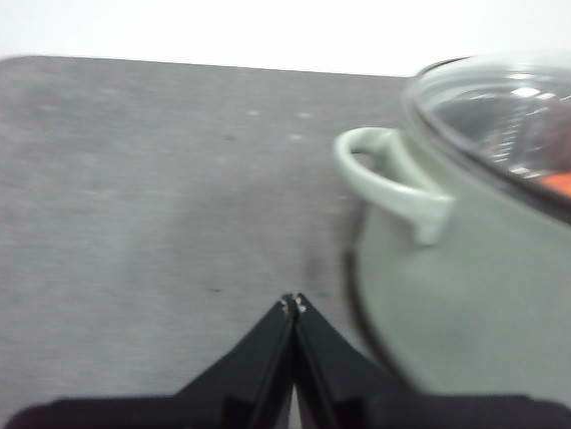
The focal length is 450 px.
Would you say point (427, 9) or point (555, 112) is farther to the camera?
point (427, 9)

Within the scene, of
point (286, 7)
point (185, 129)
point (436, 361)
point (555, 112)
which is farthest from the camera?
point (286, 7)

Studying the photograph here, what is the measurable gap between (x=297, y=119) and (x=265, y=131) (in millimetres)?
58

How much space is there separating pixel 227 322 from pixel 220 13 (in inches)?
22.01

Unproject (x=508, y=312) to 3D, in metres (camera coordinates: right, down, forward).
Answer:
(0.090, 0.039, 0.182)

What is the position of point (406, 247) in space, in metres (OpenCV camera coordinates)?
(0.060, 0.016, 0.225)

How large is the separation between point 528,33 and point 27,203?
0.781 m

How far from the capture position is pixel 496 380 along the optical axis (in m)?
0.196

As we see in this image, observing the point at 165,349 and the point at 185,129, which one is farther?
the point at 185,129

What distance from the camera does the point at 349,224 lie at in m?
0.382

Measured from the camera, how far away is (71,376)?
242 millimetres

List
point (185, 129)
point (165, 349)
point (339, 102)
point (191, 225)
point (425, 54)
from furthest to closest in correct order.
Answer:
point (425, 54)
point (339, 102)
point (185, 129)
point (191, 225)
point (165, 349)

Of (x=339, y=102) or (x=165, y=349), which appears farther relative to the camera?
(x=339, y=102)

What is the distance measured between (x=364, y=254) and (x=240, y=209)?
13.8cm

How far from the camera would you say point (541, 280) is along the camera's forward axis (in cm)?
16.8

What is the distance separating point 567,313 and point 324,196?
264 mm

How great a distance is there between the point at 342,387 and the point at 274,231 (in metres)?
0.286

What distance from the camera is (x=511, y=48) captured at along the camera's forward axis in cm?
77.0

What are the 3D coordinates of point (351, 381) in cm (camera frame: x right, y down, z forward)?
(1.2, 3.0, 8.3)

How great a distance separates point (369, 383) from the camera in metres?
0.082

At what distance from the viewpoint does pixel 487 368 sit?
0.198 meters

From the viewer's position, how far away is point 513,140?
316 mm

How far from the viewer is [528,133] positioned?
0.316 metres
